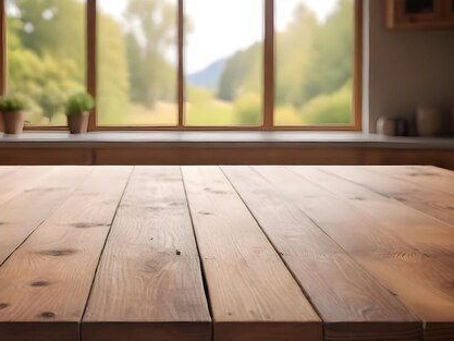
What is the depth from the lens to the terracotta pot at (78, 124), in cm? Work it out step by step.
Opposite edges: (67, 121), (88, 121)
Physical span across the line of sight ≈ 13.9 cm
Span in pixels = 88 − 67 = 21 px
Focal length ≈ 730 px
Depth = focal length × physical span / span in pixels = 730 × 13.9 / 21 = 483.2 cm
